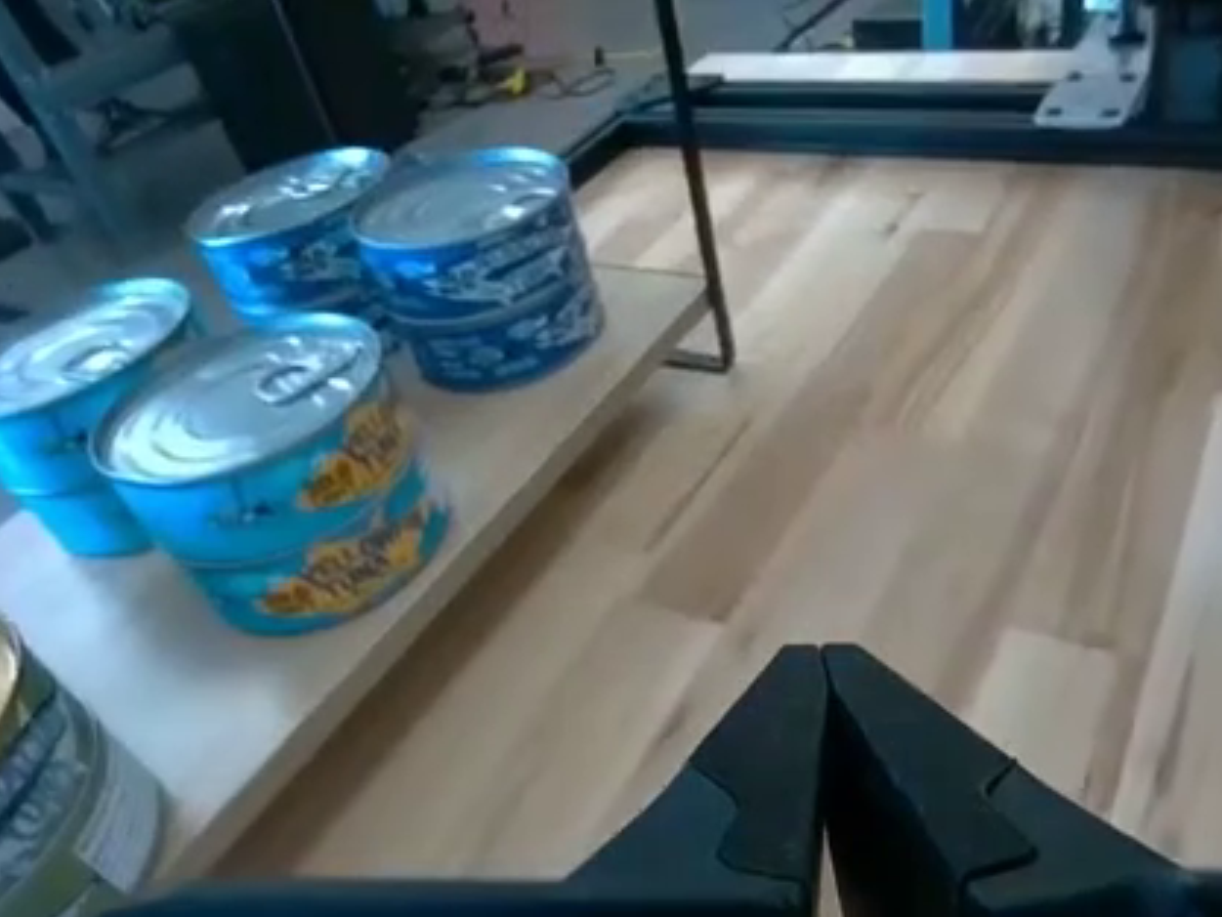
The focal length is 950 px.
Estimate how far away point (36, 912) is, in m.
0.21
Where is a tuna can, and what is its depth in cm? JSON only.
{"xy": [27, 391], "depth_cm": 30.1}
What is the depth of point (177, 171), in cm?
345.7
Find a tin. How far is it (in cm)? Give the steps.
Location: (250, 455)
Edges: (130, 506), (390, 386)
Apparent size = √((390 − 130)² + (506 − 386)²) = 286 px
Actual size ≈ 7.7 cm
Distance from the camera = focal length × actual size ÷ apparent size = 950 × 7.7 ÷ 286 = 25.6 cm
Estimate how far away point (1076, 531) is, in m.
0.33
